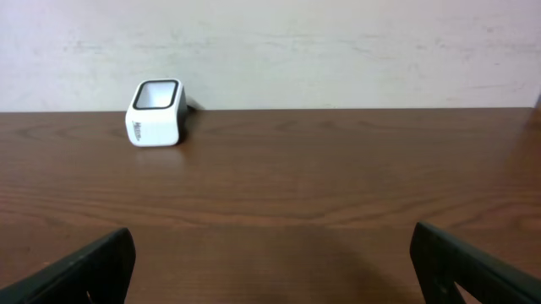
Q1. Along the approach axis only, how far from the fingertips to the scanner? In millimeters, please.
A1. 367

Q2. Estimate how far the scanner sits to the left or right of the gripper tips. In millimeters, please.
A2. left: 189

